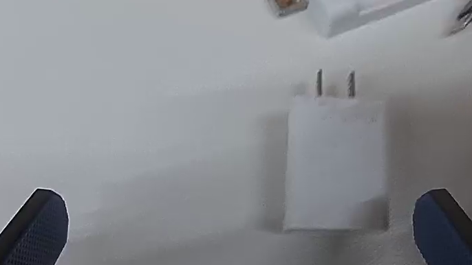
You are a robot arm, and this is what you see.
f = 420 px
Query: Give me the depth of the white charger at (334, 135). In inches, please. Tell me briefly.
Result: The white charger at (334, 135) is at a depth of 5.5 in.
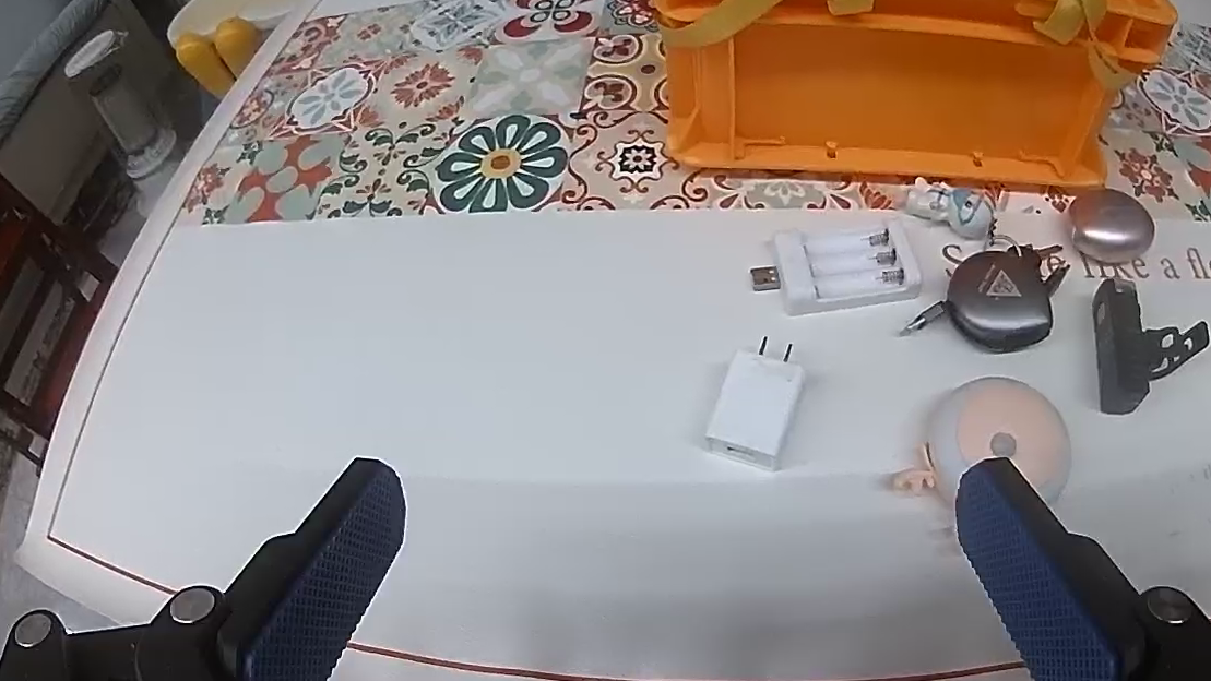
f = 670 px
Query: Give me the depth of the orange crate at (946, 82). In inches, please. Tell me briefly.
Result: The orange crate at (946, 82) is at a depth of 13.8 in.
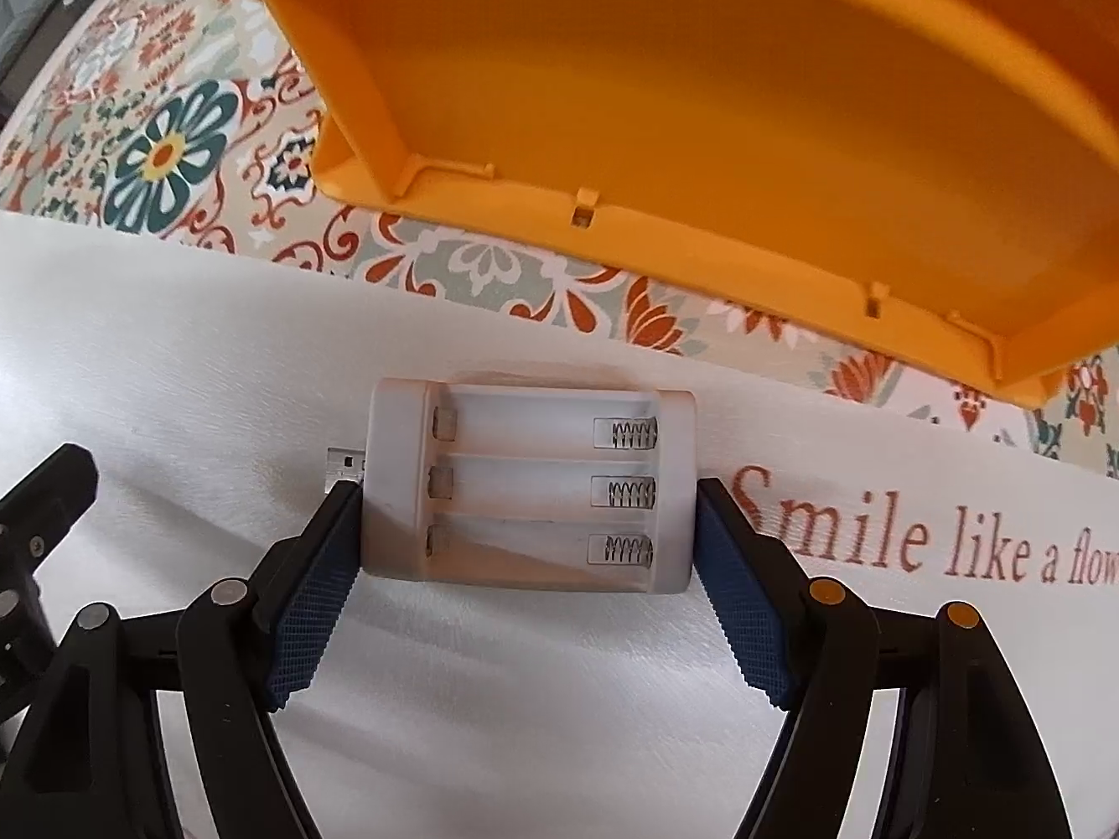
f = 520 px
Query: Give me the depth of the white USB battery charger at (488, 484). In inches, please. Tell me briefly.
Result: The white USB battery charger at (488, 484) is at a depth of 4.5 in.
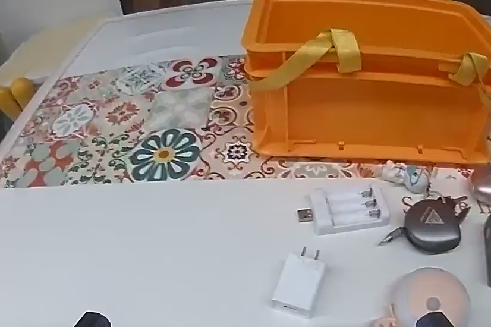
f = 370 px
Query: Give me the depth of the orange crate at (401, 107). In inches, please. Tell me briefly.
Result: The orange crate at (401, 107) is at a depth of 13.9 in.
